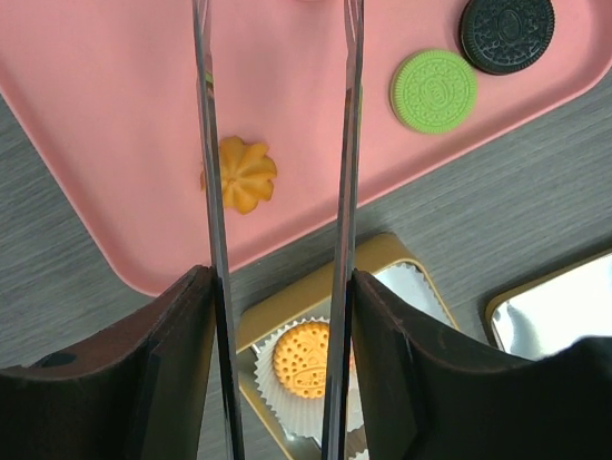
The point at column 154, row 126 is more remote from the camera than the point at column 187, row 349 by 13.6 cm.
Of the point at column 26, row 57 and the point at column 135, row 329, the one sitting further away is the point at column 26, row 57.
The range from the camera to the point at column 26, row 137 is 24.3 cm.
